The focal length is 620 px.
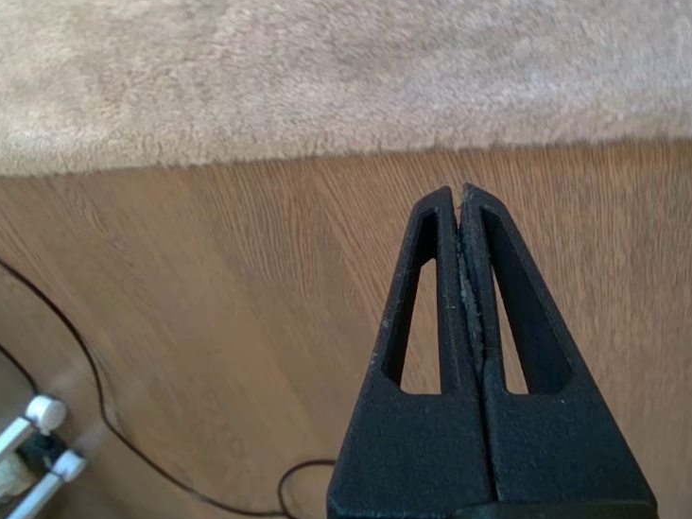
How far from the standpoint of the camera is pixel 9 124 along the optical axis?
57.2cm

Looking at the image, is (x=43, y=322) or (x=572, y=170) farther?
(x=43, y=322)

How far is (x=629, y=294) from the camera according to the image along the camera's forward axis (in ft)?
1.28

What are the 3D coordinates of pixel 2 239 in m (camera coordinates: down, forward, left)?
(-0.023, 0.719, 0.371)

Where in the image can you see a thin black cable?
(93, 363)

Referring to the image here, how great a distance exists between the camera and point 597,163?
351 millimetres

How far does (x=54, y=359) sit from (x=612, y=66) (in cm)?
78.1

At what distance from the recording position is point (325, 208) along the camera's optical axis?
47.1 cm

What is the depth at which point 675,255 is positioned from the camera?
1.174 ft

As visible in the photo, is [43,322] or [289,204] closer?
[289,204]

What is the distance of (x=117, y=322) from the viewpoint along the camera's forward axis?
72.9 centimetres

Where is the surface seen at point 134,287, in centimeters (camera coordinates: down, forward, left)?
(2.9, 66.5, 21.2)

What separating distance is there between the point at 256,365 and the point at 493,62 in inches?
16.53

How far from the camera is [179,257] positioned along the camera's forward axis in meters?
0.60

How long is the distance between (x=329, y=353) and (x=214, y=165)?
0.20 meters

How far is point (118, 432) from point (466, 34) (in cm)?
80.3

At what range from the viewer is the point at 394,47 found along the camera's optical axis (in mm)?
366

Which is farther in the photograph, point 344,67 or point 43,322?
point 43,322
